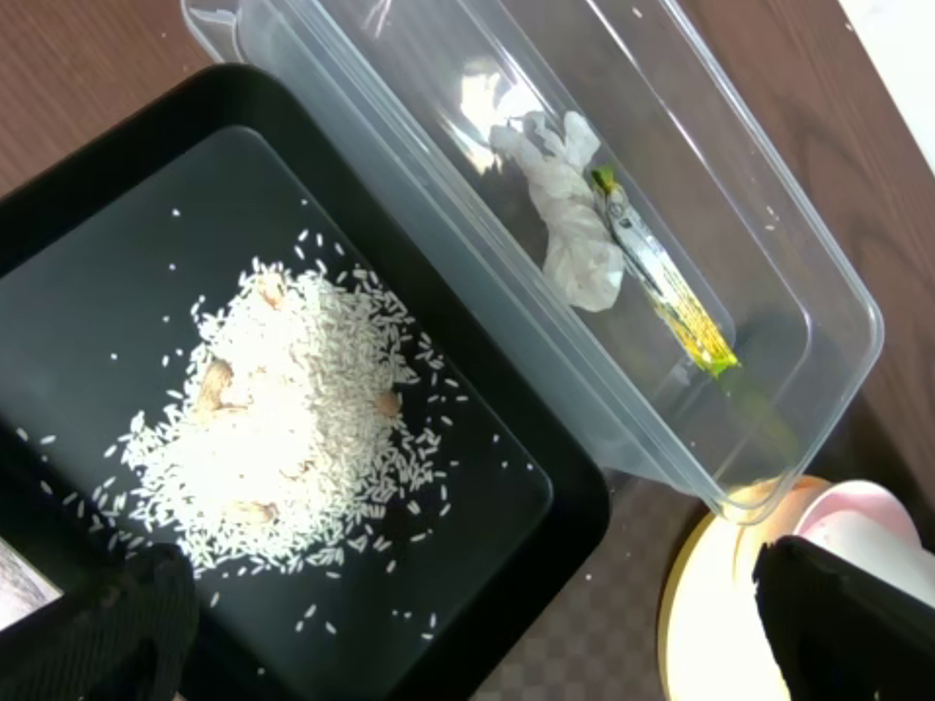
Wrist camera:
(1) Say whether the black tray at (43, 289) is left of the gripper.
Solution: Yes.
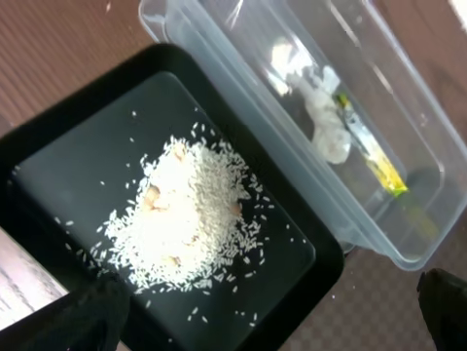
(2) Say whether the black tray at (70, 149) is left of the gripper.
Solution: Yes.
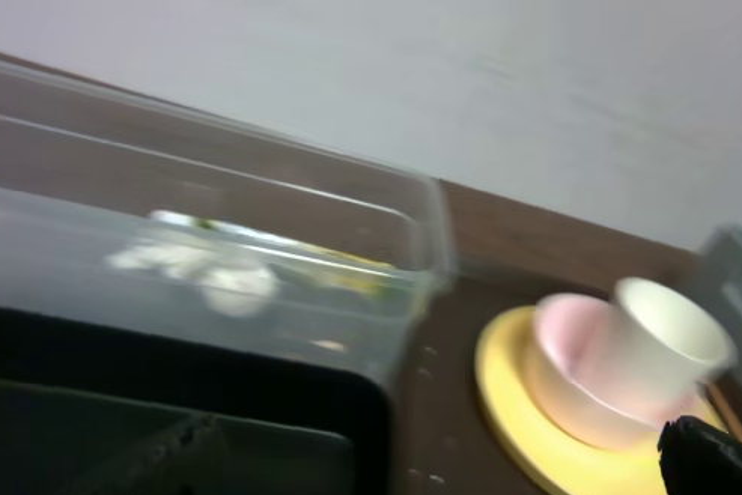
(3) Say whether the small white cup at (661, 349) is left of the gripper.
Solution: No.
